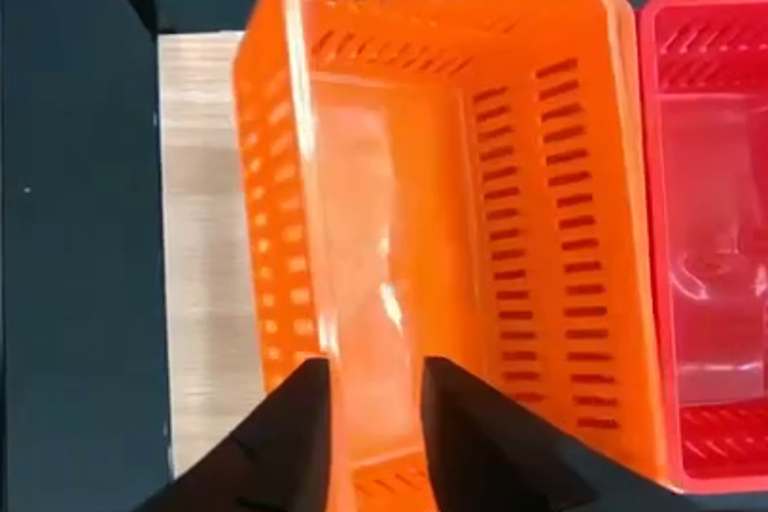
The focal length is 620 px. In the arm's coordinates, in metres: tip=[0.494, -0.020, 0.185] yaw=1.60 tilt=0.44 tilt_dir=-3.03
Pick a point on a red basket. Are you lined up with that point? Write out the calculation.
Red basket: at (761, 235)
Where the gripper would land: (368, 363)
Error right in the picture ≈ 0.171 m
Error up in the picture ≈ 0.054 m
Picture right, in the arm's axes = (cos(yaw), sin(yaw)) = (cos(1.60), sin(1.60)) = (-0.029, 1.000)
Picture up, in the arm's axes = (-sin(yaw), cos(yaw)) = (-1.000, -0.029)
Move = error right · picture right + error up · picture up = 0.171 · (-0.029, 1.000) + 0.054 · (-1.000, -0.029) = (-0.059, 0.169) m
Goal = tip + move = (0.494, -0.020) + (-0.059, 0.169) = (0.435, 0.149) m
Distance to move = √((-0.059)² + 0.169²) = 0.179 m
Lined up (within 0.02 m)? 0.179 ≥ 0.02, so no
